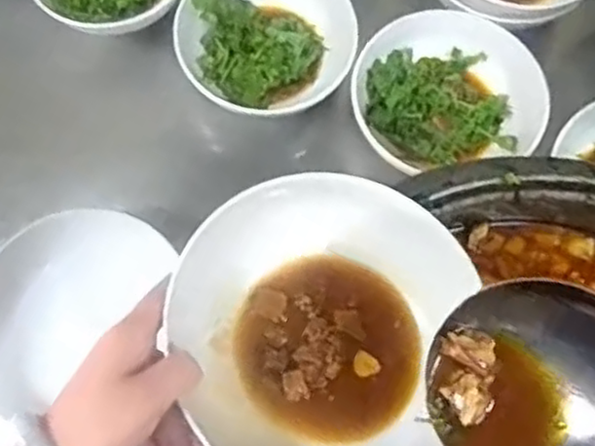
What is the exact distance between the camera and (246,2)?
71.8cm

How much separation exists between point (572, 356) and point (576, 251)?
0.228m

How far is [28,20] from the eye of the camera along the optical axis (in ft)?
2.502

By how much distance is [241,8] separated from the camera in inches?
27.63

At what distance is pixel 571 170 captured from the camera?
531mm

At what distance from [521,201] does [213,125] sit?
1.249 ft

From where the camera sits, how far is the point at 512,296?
37.1cm

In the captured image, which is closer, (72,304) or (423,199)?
(423,199)

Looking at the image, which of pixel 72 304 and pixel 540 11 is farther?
pixel 540 11

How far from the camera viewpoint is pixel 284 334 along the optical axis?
0.451m

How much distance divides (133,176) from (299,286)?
0.369 m

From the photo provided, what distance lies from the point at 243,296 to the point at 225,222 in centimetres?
5.9

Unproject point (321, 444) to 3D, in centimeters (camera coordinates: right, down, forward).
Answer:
(1.2, 13.2, 42.9)

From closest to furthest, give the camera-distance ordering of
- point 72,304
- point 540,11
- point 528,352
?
point 528,352 < point 72,304 < point 540,11

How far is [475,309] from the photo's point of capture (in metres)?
0.376

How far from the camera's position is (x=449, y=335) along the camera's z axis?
0.379 metres

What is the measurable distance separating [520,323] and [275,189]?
160 millimetres

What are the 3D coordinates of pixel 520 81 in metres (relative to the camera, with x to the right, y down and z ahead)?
(0.216, -0.142, 0.707)

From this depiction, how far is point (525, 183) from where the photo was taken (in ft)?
1.709

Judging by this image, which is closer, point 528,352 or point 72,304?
point 528,352

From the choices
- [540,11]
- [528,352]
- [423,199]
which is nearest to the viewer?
[528,352]

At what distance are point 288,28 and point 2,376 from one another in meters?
0.432

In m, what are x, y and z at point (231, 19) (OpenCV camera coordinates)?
(-0.071, -0.211, 0.705)
